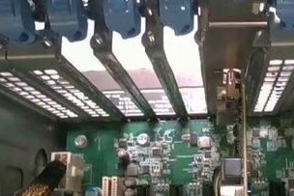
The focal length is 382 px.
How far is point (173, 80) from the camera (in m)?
0.184
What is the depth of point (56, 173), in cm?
19.5
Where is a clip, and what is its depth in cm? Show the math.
Pixel: (121, 7)
Edge pixels: (103, 11), (137, 5)
Span in pixels = √((137 - 103)² + (11 - 5)²) = 35 px
True span ≈ 1.2 cm
Distance from the camera = focal length × true span / span in pixels = 382 × 1.2 / 35 = 13.1 cm
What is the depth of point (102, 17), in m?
0.144
